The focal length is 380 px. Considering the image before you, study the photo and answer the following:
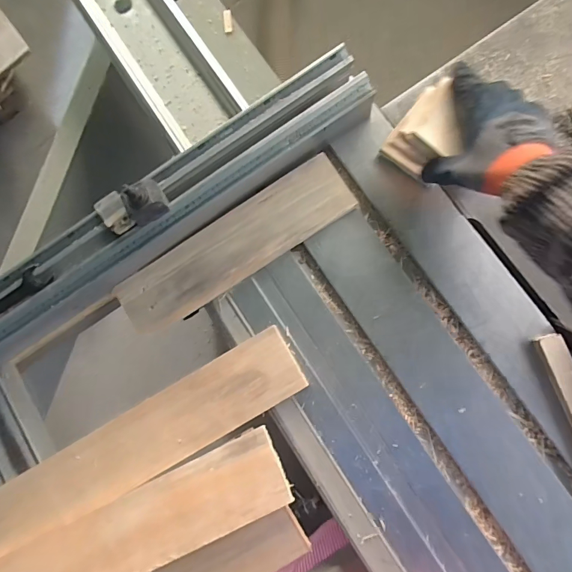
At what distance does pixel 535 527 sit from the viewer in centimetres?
43.6

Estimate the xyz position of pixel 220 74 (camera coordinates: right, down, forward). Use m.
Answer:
(-0.115, -0.368, 0.657)

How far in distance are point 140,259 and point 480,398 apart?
46.4 centimetres

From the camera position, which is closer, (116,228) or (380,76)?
(116,228)

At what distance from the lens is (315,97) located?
49.2 cm

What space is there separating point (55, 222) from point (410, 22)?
64.08 inches

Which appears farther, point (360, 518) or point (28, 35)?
point (28, 35)

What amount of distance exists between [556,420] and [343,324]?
274mm

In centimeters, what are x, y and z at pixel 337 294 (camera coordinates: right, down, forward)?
(7.0, 1.1, 50.6)

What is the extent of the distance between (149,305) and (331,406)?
0.28 m

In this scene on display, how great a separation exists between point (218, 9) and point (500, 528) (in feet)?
3.27

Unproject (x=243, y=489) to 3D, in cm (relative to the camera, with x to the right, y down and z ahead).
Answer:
(-5.2, 24.7, 45.7)

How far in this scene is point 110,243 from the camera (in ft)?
1.59

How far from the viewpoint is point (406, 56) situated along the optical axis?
5.505 feet

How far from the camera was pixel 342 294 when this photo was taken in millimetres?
502

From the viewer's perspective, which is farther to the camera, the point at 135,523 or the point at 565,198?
the point at 135,523

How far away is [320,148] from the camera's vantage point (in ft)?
1.73

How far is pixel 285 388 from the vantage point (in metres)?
0.48

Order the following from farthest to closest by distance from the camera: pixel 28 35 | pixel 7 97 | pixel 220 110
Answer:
pixel 28 35
pixel 7 97
pixel 220 110

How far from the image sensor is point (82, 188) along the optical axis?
0.93 m

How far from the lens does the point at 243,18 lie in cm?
163.0

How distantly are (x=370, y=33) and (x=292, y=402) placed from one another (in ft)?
5.58

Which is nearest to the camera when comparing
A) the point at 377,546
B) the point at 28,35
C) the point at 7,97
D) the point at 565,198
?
the point at 565,198
